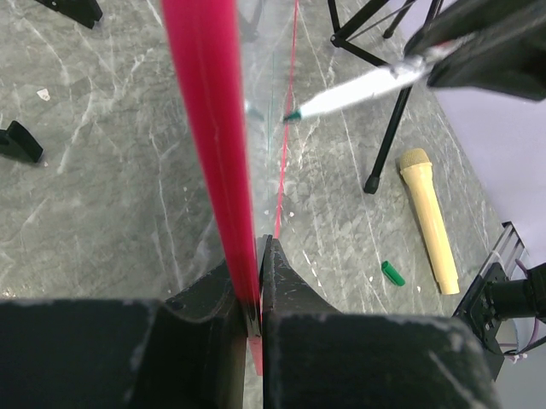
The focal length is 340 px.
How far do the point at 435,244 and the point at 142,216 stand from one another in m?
0.43

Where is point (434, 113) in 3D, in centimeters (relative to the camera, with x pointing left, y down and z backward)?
(-36.2, -20.7, -73.7)

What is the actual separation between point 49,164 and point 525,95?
0.31 m

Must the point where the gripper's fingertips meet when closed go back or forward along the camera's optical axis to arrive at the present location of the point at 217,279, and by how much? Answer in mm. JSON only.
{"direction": "back", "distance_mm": 52}

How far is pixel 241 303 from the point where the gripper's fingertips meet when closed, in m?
0.07

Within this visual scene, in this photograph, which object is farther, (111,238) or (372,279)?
(372,279)

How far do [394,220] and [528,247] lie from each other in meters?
0.52

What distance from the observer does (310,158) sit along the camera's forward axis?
1.435 ft

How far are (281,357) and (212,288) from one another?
61 millimetres

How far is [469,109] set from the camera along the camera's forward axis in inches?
30.41

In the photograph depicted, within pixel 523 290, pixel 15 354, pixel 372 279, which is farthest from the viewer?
pixel 523 290

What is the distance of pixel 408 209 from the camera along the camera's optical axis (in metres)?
0.54

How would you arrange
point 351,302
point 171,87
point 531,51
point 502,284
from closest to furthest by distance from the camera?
point 531,51 < point 171,87 < point 351,302 < point 502,284

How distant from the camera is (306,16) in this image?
54.7 centimetres

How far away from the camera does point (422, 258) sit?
519 mm

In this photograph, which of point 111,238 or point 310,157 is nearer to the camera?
point 111,238

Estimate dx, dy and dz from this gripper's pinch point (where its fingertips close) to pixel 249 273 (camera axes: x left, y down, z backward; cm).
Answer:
(0.0, -0.1, 6.6)

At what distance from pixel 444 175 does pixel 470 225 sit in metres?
0.11

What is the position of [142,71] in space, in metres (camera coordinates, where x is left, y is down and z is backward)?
(0.128, -0.134, -0.328)

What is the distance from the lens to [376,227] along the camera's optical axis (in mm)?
474

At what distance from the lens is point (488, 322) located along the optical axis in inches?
21.72

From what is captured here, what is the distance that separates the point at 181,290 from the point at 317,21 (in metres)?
0.50

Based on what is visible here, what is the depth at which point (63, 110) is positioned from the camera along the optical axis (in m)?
0.27

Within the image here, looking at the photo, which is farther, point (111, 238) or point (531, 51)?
point (111, 238)

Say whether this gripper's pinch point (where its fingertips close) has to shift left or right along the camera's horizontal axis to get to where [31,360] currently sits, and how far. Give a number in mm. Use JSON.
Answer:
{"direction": "left", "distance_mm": 17}

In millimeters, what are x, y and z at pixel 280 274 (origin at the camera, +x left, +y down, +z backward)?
(-3, 21, -101)

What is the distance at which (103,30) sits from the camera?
0.32 m
